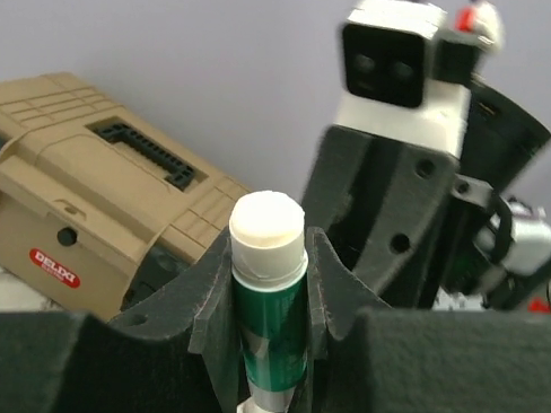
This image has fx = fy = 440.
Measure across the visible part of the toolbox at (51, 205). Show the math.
Real span ≈ 28.2 cm
Endpoints: (10, 270), (117, 103)
Apparent span = √((117 − 10)² + (270 − 103)²) = 198 px
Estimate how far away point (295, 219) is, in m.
0.101
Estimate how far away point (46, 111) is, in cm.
58.0
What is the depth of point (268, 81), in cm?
72.0
